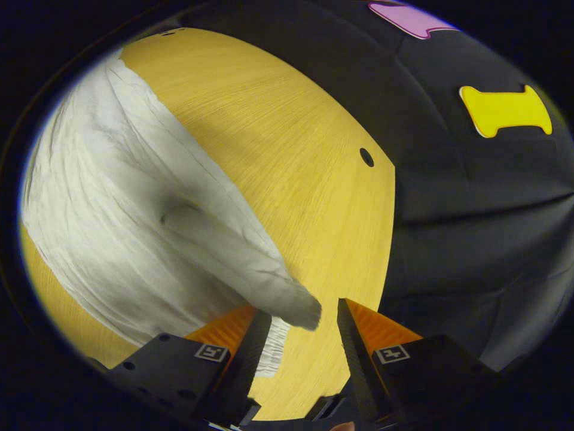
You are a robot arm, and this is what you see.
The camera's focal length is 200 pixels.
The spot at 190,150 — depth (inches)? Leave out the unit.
6.9

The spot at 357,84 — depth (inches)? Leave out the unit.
12.9

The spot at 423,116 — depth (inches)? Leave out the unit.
12.5

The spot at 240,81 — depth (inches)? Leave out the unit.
10.4

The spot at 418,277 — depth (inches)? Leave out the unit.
19.4

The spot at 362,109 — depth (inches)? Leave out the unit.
15.5

